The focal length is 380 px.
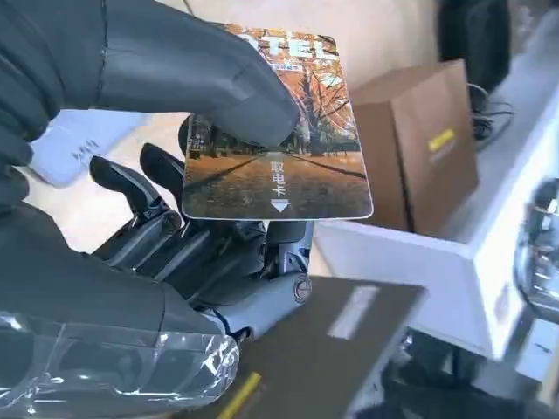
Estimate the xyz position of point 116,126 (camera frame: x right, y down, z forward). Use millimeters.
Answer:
(-146, -75, 341)

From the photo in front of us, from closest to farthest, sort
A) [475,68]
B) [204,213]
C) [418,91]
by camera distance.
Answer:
[204,213], [418,91], [475,68]

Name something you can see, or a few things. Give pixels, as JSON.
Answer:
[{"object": "card", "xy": [298, 170]}]

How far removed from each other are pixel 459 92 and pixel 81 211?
20.80 inches

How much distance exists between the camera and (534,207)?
47.0 cm

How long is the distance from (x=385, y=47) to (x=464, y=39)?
213 mm

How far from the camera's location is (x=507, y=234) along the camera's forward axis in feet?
1.405

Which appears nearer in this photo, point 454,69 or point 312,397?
point 312,397

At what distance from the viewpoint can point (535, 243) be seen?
0.481 metres

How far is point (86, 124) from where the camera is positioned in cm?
32.5

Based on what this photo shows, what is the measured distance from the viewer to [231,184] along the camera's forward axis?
0.112 meters

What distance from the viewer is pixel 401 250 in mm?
452

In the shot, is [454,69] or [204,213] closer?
[204,213]

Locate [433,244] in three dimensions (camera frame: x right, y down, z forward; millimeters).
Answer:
(172, 40, 418)

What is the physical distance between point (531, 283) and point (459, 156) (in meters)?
0.209

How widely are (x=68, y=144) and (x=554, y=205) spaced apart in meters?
0.562

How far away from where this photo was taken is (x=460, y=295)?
1.407 ft

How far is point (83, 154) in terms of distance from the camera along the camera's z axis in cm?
32.6
